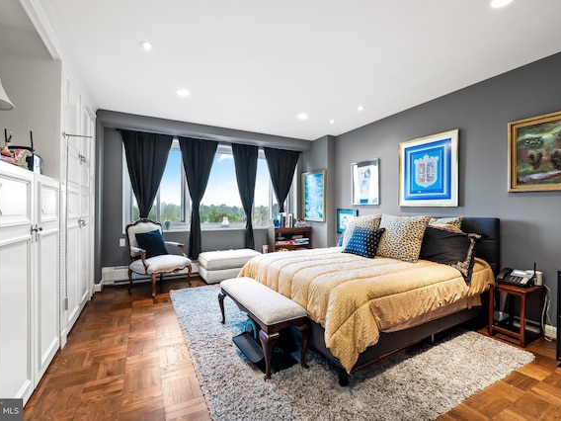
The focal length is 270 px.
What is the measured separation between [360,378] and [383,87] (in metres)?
2.93

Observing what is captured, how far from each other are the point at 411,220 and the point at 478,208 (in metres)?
0.78

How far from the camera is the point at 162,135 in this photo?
4337mm

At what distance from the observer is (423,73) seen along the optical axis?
2791mm

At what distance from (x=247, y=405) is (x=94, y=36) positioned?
9.71 ft

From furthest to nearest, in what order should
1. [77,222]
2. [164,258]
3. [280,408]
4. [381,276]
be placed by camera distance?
[164,258] > [77,222] > [381,276] > [280,408]

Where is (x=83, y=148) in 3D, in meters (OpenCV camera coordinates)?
(-2.28, -0.71, 3.00)

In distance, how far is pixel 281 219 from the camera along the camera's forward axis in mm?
5243

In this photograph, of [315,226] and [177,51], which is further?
[315,226]

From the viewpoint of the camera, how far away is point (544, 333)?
257 centimetres

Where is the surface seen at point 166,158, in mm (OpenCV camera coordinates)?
(-1896, -860, 4348)

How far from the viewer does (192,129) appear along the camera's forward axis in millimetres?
4214

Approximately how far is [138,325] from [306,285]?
1851 mm

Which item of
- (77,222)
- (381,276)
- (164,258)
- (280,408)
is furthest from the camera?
(164,258)

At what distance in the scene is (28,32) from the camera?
1807mm

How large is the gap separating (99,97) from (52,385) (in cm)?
310

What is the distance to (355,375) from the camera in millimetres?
1930

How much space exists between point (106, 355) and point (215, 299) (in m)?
1.41

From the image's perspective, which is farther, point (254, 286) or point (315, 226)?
point (315, 226)

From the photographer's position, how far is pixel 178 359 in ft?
6.90

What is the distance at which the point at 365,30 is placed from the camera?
2097 millimetres

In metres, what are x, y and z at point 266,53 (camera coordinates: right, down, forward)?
(-0.13, -1.41, 2.39)
